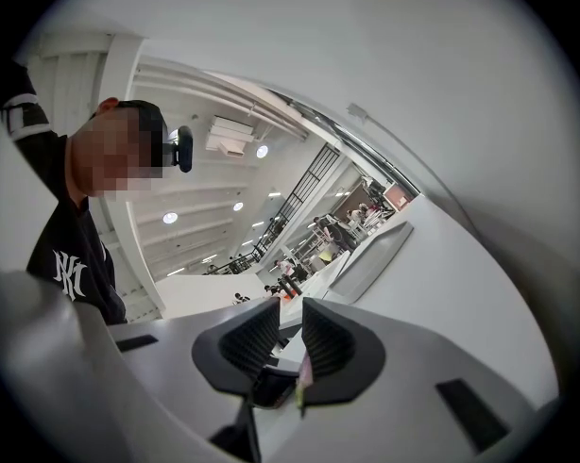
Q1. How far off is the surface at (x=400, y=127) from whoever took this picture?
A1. 1.2 feet

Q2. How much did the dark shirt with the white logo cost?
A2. Can't tell from the photo.

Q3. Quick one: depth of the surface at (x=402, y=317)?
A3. 0.6 feet

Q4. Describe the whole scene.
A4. A fisheye view shows a pair of black gripper fingers in front of pale surfaces, tilted at an angle. A person in a dark top with a blurred face is on the left, with something dark worn on their head. Behind them is a large bright room with a white beamed ceiling, lights, and people and equipment in the distance.

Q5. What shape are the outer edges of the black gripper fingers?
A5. Their outer edges are rounded.

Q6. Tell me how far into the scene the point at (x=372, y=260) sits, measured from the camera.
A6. 1.7 feet

